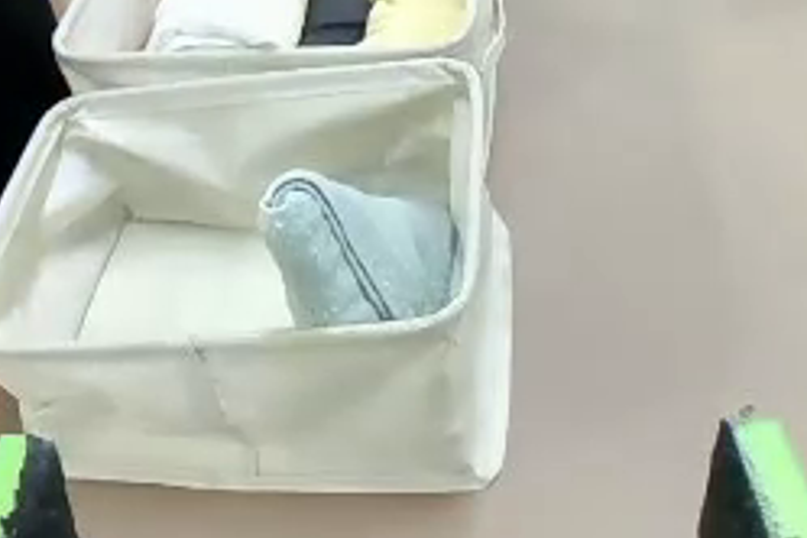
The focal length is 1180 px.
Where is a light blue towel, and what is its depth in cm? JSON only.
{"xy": [367, 257], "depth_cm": 55.6}
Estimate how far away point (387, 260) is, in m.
0.57
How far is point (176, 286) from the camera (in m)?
0.75
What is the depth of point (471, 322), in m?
0.56
